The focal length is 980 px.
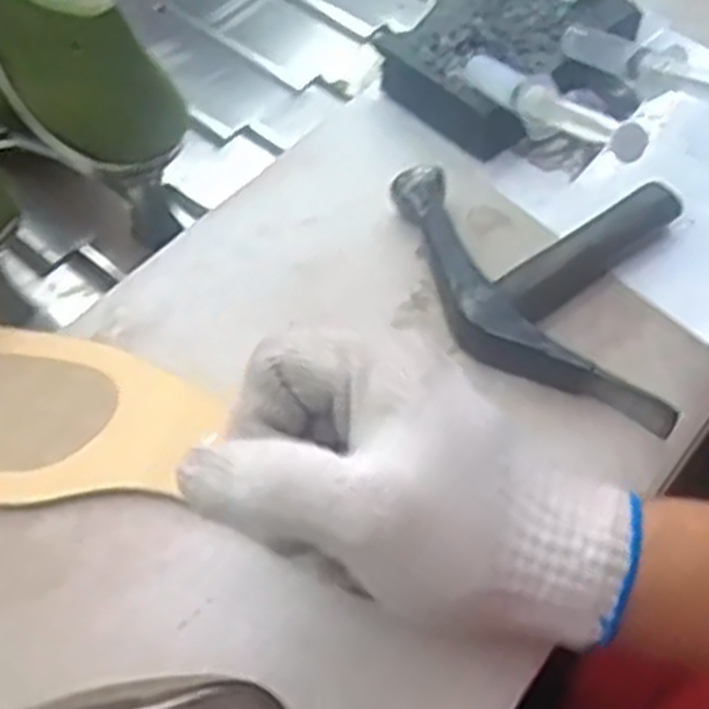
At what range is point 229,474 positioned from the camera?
30.0 centimetres

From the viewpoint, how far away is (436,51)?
19.66 inches

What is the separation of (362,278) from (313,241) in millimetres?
32

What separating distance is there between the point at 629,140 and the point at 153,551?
241 millimetres

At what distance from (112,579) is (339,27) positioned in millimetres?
408

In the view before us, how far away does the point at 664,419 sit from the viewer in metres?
0.40

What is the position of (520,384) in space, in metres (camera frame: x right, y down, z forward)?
(0.074, 0.013, 0.426)

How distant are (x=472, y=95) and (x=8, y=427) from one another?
260 millimetres

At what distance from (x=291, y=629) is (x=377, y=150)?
252mm

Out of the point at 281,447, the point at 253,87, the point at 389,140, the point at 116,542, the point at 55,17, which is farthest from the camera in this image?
the point at 253,87

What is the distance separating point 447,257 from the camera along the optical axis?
17.48 inches

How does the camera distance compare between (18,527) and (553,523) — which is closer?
(553,523)

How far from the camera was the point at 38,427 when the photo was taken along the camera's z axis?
418 mm

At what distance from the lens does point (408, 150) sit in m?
0.51

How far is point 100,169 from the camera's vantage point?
49.6 centimetres

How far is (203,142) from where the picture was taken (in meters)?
0.59

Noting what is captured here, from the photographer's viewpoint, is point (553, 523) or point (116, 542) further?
point (116, 542)

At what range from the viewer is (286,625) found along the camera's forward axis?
14.79 inches

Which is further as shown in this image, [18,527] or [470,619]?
[18,527]

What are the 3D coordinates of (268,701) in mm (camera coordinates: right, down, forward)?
(-24, 102, 294)

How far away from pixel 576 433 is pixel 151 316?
0.642 feet

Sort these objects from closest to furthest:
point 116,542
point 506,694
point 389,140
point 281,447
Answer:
point 281,447 → point 506,694 → point 116,542 → point 389,140

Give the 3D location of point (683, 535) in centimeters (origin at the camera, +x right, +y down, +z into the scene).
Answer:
(10.8, 5.9, 31.1)
